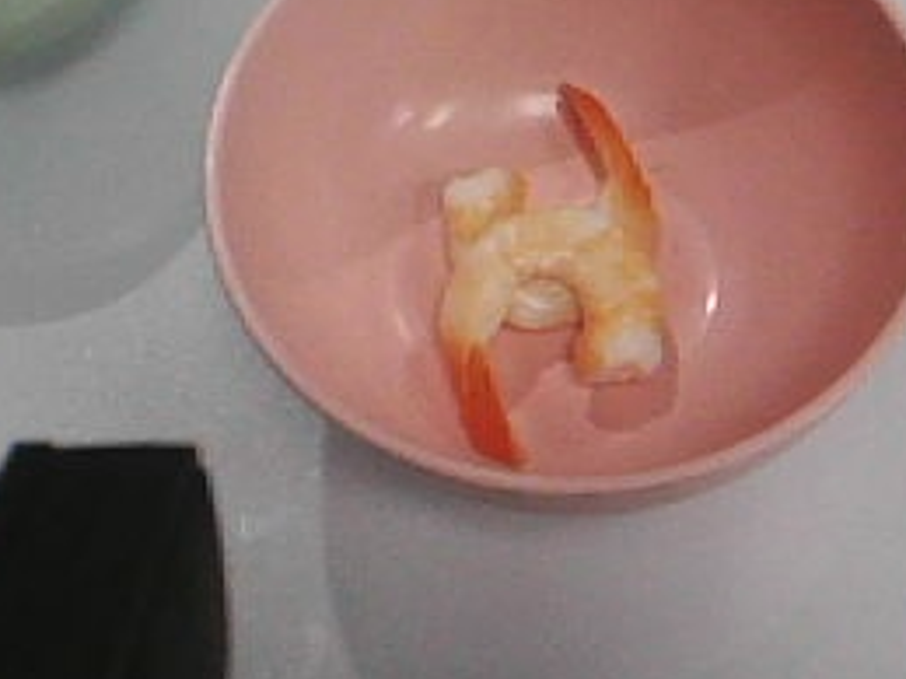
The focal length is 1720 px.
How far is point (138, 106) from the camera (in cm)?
39.0
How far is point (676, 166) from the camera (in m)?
0.366
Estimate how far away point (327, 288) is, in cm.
33.5
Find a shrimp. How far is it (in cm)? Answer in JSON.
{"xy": [533, 264], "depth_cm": 34.3}
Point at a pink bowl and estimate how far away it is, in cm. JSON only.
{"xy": [407, 61], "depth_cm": 35.6}
